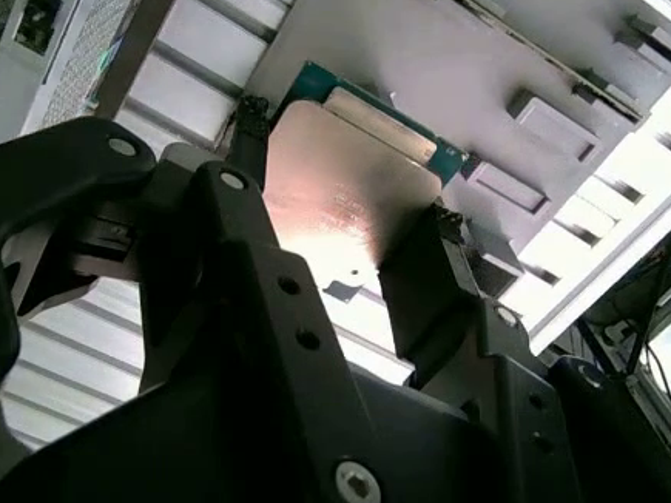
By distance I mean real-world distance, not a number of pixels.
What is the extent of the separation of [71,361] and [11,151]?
42.6 centimetres

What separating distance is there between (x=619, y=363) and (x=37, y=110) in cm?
144.3

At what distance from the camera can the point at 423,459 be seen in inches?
3.14

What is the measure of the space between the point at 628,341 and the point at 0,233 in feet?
5.225

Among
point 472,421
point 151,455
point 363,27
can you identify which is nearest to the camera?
point 151,455

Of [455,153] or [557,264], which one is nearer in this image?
[455,153]

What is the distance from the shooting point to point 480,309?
0.398 ft

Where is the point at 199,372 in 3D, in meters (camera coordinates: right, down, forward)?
(-0.017, 0.015, 0.077)

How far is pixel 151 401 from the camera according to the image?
0.069 m

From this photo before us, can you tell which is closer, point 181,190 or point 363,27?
point 181,190

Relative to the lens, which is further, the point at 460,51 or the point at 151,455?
the point at 460,51

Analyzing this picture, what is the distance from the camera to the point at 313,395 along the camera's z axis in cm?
7.0

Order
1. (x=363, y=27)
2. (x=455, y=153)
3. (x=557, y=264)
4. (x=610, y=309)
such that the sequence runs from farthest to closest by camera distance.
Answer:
(x=610, y=309) → (x=557, y=264) → (x=363, y=27) → (x=455, y=153)

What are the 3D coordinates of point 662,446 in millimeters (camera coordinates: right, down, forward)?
(53, 31, 103)

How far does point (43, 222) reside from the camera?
0.277 feet

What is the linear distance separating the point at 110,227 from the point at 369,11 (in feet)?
0.914

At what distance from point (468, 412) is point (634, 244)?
395 mm

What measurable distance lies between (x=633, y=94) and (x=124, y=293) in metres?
0.361

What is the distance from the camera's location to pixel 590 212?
0.428m

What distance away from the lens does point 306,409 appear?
6.7 centimetres

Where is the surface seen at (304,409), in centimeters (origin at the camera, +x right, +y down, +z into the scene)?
(-0.3, 1.7, 6.7)

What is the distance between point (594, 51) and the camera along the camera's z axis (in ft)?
1.181

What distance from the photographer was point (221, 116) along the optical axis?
14.66 inches
